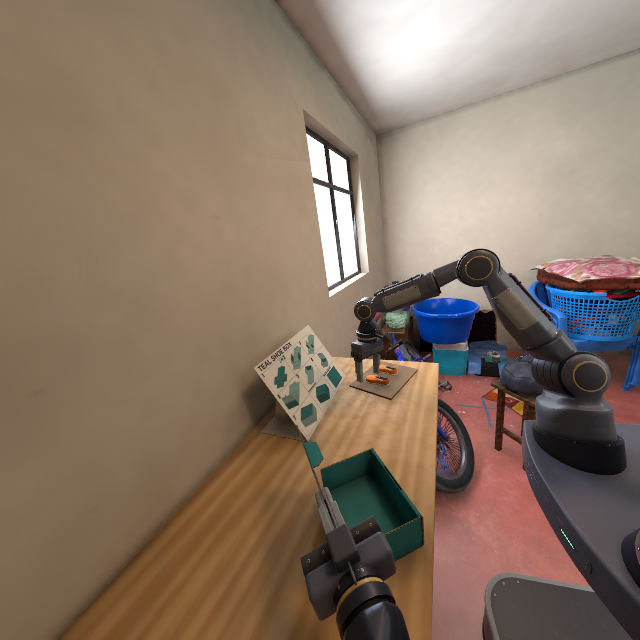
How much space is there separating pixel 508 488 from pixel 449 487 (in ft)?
1.205

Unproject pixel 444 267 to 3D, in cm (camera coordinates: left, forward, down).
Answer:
(-33.2, 67.5, -14.0)

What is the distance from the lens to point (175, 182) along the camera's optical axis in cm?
67.9

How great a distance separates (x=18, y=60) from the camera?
0.429 metres

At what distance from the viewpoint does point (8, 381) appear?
41.6 cm

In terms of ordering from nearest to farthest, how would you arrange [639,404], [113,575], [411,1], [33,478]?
[33,478] → [113,575] → [411,1] → [639,404]

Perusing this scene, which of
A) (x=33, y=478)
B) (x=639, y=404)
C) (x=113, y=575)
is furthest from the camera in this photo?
(x=639, y=404)

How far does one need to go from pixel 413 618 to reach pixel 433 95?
299.2 centimetres

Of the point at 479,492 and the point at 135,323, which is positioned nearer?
the point at 135,323

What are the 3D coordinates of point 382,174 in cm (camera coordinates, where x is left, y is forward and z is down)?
(-69.9, 283.3, -162.8)

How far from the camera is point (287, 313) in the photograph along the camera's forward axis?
1.160m

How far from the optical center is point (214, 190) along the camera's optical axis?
0.795m

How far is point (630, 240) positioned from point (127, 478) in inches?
145.57

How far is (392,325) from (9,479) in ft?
8.422

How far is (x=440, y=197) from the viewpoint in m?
2.679

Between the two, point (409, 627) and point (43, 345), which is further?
point (43, 345)

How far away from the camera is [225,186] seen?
83.6 centimetres

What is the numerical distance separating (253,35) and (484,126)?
2.379 m

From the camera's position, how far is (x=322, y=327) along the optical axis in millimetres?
1494

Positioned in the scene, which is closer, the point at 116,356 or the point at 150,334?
the point at 116,356

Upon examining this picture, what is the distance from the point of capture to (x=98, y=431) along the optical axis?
0.523 meters

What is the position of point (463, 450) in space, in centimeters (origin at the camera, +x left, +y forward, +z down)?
(-90.3, 159.3, 82.1)

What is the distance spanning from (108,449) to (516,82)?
3.427m
